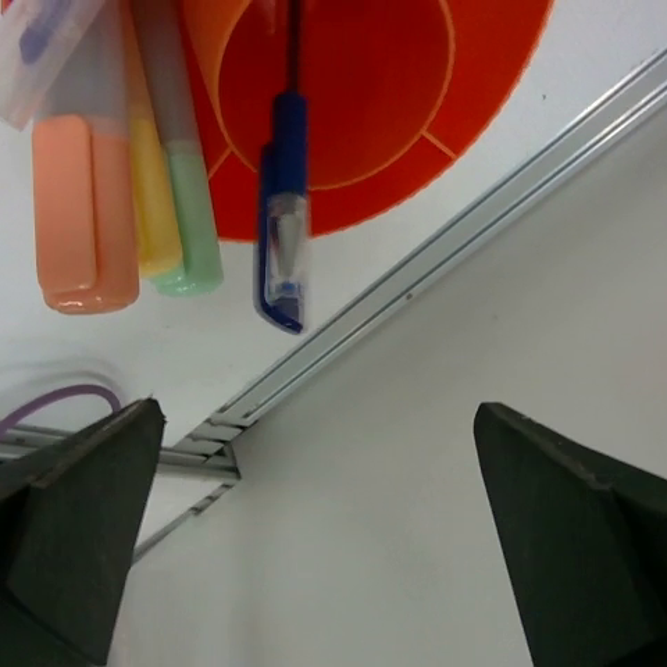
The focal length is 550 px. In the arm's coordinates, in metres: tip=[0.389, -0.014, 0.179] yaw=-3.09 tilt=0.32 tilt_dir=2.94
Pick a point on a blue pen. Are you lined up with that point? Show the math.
Blue pen: pixel (284, 232)
Going straight down, the gripper lands at: (248, 222)
Offset right in the picture ≈ 0.003 m
Offset up in the picture ≈ 0.036 m
Picture right, in the arm's axes = (cos(yaw), sin(yaw)) = (cos(-3.09), sin(-3.09)) = (-0.999, -0.052)
Picture up, in the arm's axes = (-sin(yaw), cos(yaw)) = (0.052, -0.999)
Move = offset right × picture right + offset up × picture up = 0.003 × (-0.999, -0.052) + 0.036 × (0.052, -0.999) = (-0.001, -0.036) m
Goal = tip + move = (0.389, -0.014) + (-0.001, -0.036) = (0.388, -0.050) m
Length of the move = √((-0.001)² + (-0.036)²) = 0.036 m
Lined up (within 0.02 m)? 0.036 ≥ 0.02, so no
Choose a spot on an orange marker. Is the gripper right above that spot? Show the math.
Orange marker: pixel (86, 242)
Going straight down, the gripper lands at: (248, 222)
Offset right in the picture ≈ -0.044 m
Offset up in the picture ≈ 0.044 m, ignoring height (the point only appears below the landing spot because of the viewpoint)
Picture right, in the arm's axes = (cos(yaw), sin(yaw)) = (cos(-3.09), sin(-3.09)) = (-0.999, -0.052)
Picture up, in the arm's axes = (-sin(yaw), cos(yaw)) = (0.052, -0.999)
Move = offset right × picture right + offset up × picture up = -0.044 × (-0.999, -0.052) + 0.044 × (0.052, -0.999) = (0.046, -0.042) m
Goal = tip + move = (0.389, -0.014) + (0.046, -0.042) = (0.435, -0.056) m
Length of the move = √(0.046² + (-0.042)²) = 0.062 m
Lined up (within 0.02 m)? 0.062 ≥ 0.02, so no
